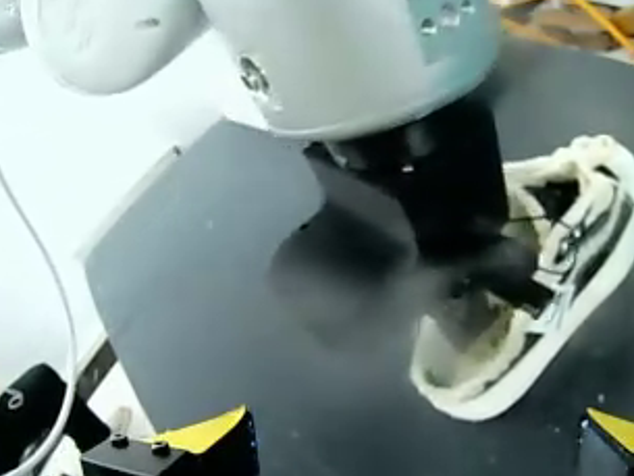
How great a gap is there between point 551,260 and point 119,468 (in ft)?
0.789

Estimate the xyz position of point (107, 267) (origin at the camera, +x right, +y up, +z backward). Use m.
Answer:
(-0.349, -0.041, -0.665)

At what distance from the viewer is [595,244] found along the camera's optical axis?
9.80 inches

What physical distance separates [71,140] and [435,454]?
1529mm

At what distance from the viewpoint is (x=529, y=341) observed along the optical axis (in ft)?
0.812

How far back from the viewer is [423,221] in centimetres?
16.6

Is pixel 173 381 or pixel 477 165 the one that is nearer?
pixel 477 165

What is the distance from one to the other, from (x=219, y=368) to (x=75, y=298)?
4.892 feet

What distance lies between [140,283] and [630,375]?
1.900 feet

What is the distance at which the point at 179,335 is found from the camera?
18.70 inches

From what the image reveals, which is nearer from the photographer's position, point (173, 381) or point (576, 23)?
point (173, 381)

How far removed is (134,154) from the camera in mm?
1517

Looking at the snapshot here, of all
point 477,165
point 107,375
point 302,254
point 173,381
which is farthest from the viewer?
point 107,375

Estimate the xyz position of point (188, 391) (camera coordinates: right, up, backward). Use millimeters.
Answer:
(-137, -151, -417)

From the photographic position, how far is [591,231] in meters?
0.244

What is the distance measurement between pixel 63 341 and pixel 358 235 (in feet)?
6.002

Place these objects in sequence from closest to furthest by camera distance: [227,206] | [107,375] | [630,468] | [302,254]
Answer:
1. [630,468]
2. [302,254]
3. [227,206]
4. [107,375]

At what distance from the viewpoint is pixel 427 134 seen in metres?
0.155

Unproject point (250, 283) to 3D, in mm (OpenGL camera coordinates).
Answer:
(-72, -48, -468)

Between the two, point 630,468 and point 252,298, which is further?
point 252,298

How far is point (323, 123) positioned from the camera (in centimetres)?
13.9

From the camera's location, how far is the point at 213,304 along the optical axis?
477mm

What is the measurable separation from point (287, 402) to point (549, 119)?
0.394 m
